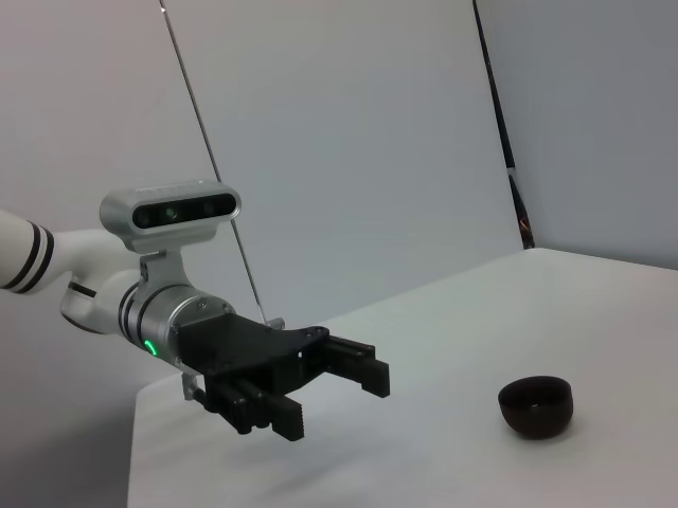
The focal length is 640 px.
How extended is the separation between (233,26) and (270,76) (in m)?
0.071

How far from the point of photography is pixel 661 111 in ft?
2.087

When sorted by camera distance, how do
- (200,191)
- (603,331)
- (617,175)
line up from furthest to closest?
(617,175) → (603,331) → (200,191)

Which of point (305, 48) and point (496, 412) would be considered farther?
point (305, 48)

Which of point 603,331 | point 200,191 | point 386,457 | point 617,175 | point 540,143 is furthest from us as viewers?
point 540,143

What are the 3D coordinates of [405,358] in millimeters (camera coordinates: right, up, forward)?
(60, -105, 654)

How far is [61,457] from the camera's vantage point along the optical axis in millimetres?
779

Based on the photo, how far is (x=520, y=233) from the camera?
0.959 metres

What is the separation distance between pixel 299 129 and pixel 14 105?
0.324 metres

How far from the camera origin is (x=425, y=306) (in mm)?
820

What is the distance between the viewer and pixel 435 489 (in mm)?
427

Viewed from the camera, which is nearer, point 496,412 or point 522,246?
point 496,412

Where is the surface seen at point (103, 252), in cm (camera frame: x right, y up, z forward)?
(-19.2, 0.3, 51.0)

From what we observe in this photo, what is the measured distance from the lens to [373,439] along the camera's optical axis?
0.514 metres

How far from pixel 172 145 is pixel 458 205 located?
0.399 m

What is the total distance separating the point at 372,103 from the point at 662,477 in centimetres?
59.9

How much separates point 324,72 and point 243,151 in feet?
0.484

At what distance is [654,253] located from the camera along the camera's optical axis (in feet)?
2.356

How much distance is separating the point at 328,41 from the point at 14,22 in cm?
36.0

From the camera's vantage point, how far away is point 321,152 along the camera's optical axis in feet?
2.746

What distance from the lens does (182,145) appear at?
78.2 cm

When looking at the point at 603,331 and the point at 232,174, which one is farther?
the point at 232,174

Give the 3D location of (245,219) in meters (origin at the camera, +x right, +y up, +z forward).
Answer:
(-0.129, 0.046, 0.814)
